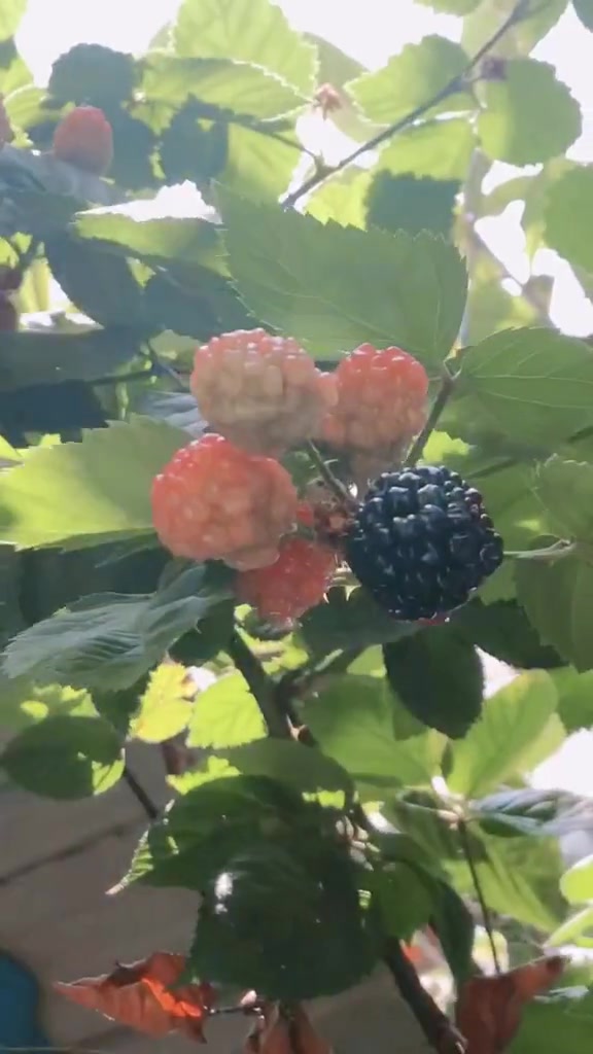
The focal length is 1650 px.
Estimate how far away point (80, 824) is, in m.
0.478
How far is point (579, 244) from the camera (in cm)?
31.5
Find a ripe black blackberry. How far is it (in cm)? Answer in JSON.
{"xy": [422, 541], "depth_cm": 23.8}
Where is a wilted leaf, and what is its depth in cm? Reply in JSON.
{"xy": [146, 996], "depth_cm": 33.3}
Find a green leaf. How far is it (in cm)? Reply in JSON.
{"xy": [345, 280], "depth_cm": 26.3}
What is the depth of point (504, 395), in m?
0.272
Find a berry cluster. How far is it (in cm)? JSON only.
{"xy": [310, 534], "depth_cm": 25.9}
